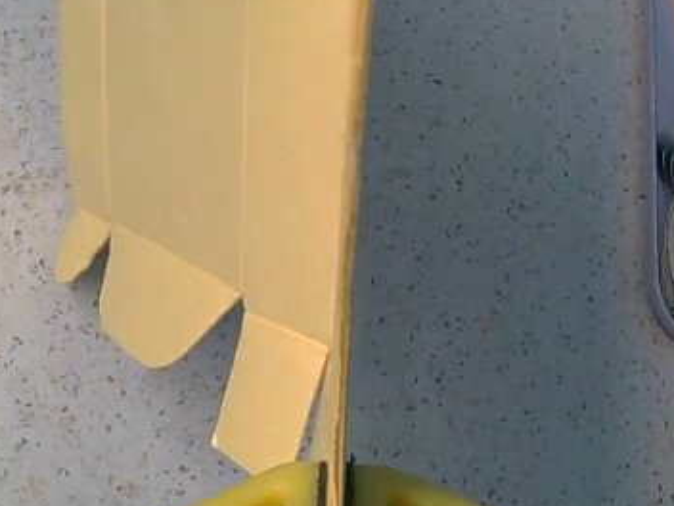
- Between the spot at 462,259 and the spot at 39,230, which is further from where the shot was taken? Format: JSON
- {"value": "spot at 462,259"}
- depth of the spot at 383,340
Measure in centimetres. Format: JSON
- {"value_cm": 37.1}
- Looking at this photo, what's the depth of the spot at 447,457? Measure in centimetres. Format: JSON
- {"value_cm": 36.3}
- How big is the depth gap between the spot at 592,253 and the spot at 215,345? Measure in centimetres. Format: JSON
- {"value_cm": 8.0}
